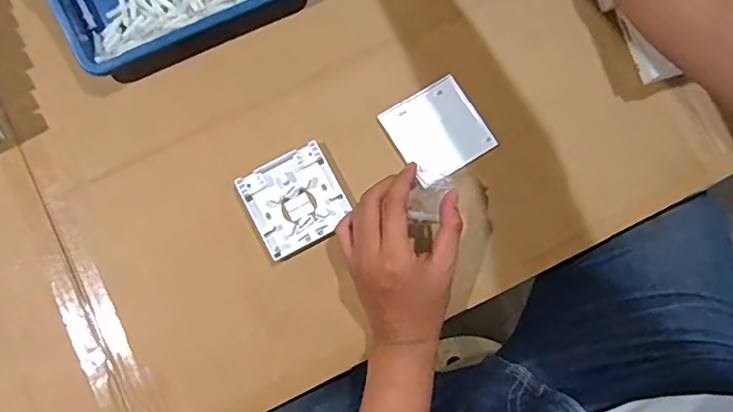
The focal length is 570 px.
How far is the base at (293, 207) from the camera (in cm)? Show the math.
Edge pixels: (253, 223), (338, 179)
Actual size ≈ 9.1 cm
Apparent size = √((338 - 253)² + (223 - 179)²) = 96 px
Depth = focal length · actual size / apparent size = 570 · 9.1 / 96 = 54.0 cm
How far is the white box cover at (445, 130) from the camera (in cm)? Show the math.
Edge pixels: (413, 93), (462, 168)
Actual size ≈ 8.7 cm
Apparent size = √((462 - 413)² + (168 - 93)²) = 90 px
Depth = focal length · actual size / apparent size = 570 · 8.7 / 90 = 55.1 cm
